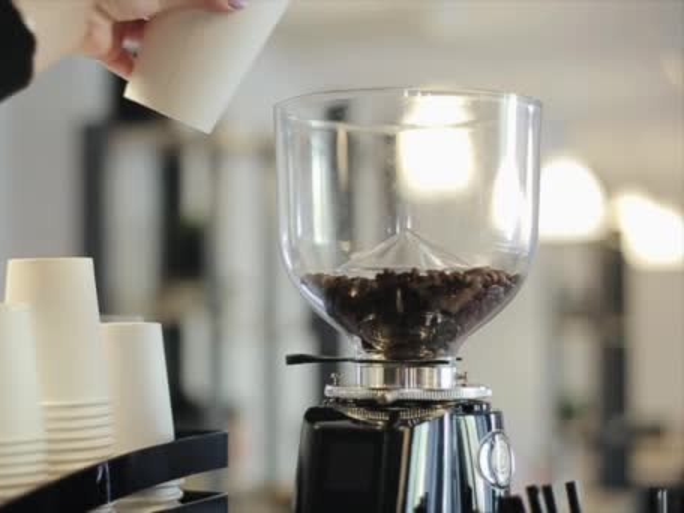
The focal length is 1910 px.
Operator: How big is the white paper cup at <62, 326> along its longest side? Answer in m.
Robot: ~0.096 m.
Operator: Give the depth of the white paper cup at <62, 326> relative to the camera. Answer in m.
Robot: ~1.236 m.
